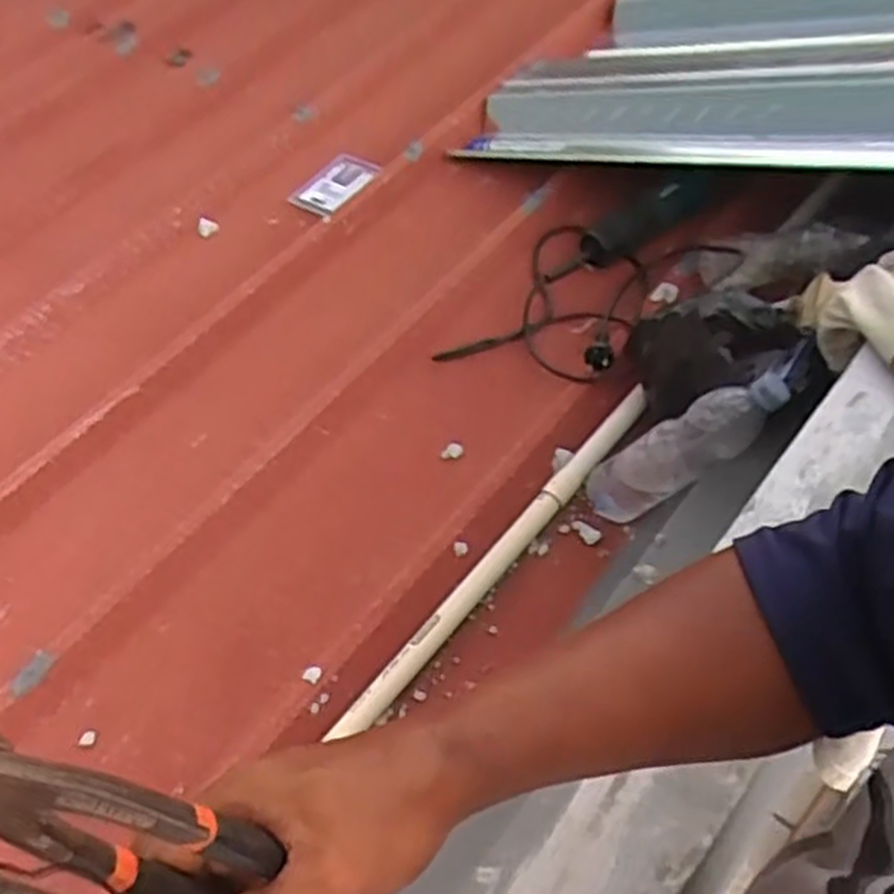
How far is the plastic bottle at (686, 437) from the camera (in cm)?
87.1
